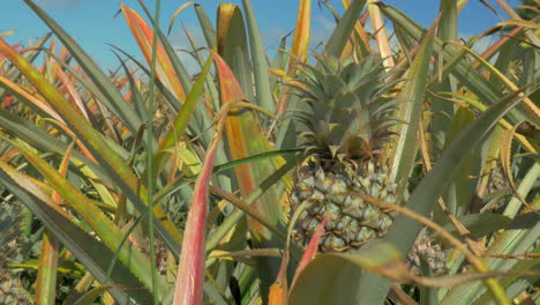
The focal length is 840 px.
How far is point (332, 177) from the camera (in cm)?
109.4
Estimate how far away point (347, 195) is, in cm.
108.1
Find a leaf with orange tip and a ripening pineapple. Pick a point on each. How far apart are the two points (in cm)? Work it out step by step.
Leaf with orange tip: at (254, 171), depth ≈ 118.7 cm
Ripening pineapple: at (344, 153), depth ≈ 109.4 cm
Gap across the image ≈ 12.1 cm
Depth gap = 118.7 − 109.4 = 9.3 cm
Straight-line distance = √(gap across the image² + depth gap²) = √(12.1² + 9.3²) = 15.3 cm
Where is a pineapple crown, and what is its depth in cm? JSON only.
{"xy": [346, 108], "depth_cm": 108.1}
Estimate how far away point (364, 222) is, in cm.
108.3
